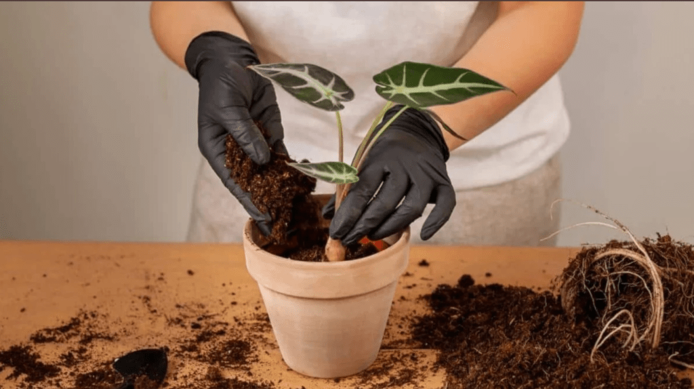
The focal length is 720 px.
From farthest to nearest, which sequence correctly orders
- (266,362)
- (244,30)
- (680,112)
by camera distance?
(680,112)
(244,30)
(266,362)

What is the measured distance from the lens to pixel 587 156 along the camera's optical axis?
91.0 inches

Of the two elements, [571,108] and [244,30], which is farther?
[571,108]

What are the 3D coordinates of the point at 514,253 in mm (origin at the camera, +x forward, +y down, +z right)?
(1301, 106, 302)

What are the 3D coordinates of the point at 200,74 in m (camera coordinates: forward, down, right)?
(1.11, -0.18, -0.23)

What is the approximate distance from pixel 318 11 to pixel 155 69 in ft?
2.92

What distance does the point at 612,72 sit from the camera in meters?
2.21

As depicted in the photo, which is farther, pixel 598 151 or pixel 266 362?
pixel 598 151

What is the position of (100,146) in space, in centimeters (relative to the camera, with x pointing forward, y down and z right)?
(223, -15, -76)

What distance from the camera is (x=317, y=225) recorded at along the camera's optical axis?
3.41 feet

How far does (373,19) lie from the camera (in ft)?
4.81

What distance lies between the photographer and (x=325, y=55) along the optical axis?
1.51m

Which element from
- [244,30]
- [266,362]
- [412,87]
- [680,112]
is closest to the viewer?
[412,87]

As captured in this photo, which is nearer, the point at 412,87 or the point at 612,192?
the point at 412,87

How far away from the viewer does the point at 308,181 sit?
101 centimetres

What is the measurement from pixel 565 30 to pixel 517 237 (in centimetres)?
48

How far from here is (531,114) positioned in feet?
5.16

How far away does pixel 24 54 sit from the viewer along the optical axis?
2.07 meters

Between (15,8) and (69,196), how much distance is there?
58 cm

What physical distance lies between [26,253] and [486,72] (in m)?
0.89

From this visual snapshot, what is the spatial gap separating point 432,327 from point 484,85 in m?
0.43

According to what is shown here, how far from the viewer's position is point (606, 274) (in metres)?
0.97

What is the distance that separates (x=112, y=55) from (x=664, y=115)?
5.53 feet
